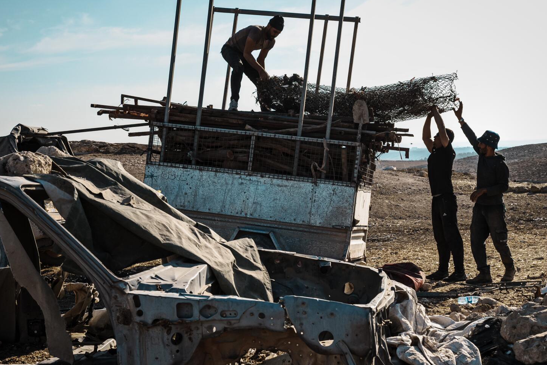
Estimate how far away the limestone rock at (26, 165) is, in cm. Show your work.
Opposite edges: (6, 164), (51, 164)
True size ≈ 29.3 cm
Size in pixels = 51 − 6 = 45 px
Focal length ≈ 590 px
Depth = focal length × true size ÷ size in pixels = 590 × 29.3 ÷ 45 = 384.2 cm
